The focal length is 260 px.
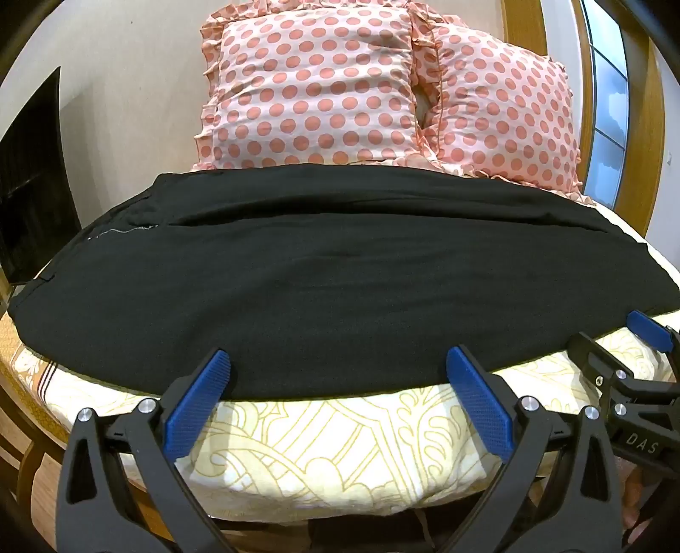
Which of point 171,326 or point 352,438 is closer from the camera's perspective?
point 352,438

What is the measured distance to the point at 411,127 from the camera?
43.6 centimetres

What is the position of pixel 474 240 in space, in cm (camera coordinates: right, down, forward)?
(11.9, -3.4, 20.8)

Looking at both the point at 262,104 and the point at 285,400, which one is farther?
the point at 262,104

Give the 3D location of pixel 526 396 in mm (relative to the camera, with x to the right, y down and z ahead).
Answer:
(62, 39, 65)

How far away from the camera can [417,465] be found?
0.076 meters

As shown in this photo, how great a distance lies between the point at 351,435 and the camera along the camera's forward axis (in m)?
0.090

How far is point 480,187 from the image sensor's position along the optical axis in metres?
0.312

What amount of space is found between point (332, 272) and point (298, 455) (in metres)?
0.115

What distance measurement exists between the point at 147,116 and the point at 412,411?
2.733ft

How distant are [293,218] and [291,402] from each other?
0.184m

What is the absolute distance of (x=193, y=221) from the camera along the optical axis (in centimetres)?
25.1

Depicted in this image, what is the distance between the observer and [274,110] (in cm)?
39.9

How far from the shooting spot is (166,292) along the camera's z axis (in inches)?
6.08

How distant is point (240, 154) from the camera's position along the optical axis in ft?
1.432

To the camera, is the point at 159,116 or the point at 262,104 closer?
the point at 262,104

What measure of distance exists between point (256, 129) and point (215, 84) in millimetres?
228
